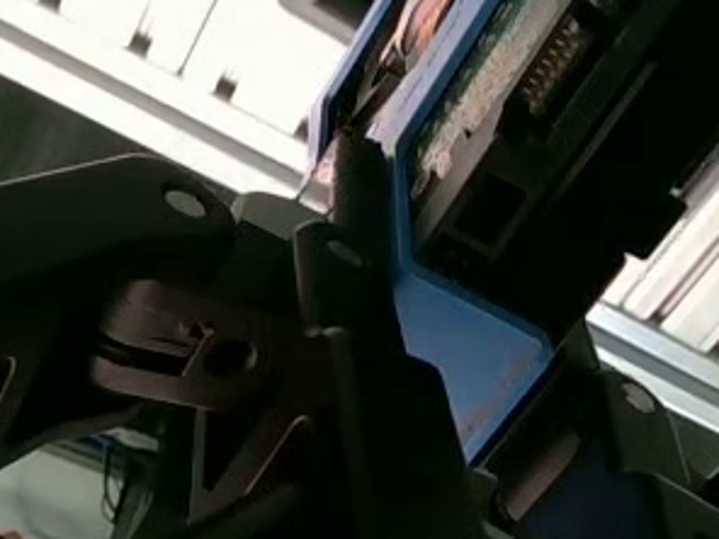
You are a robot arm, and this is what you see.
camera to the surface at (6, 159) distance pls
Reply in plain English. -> The surface at (6, 159) appears at a camera distance of 129.9 cm.
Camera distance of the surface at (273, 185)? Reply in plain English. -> The depth of the surface at (273, 185) is 44.3 cm.
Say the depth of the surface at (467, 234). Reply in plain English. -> In this image, the depth of the surface at (467, 234) is roughly 13.0 cm.
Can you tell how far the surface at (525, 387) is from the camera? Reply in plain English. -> The depth at the surface at (525, 387) is 13.3 cm.
